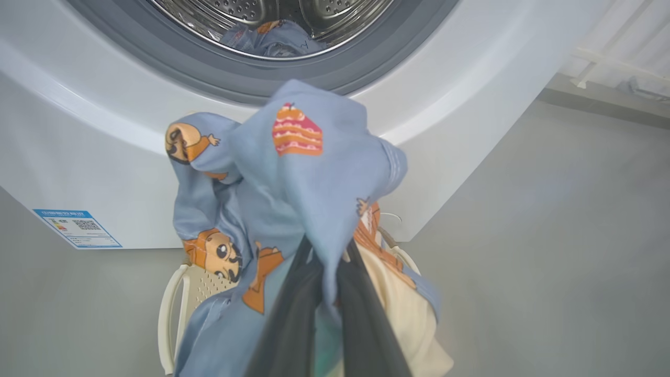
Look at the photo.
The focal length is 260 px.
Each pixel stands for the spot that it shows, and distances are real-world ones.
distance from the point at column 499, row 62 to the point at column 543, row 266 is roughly 21.0 inches
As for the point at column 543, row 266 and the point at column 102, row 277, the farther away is the point at column 543, row 266.
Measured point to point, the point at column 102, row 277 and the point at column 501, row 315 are 26.3 inches apart.
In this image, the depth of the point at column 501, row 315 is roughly 18.2 inches.
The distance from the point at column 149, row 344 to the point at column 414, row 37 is 19.0 inches.
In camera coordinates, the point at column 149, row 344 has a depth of 13.4 inches.
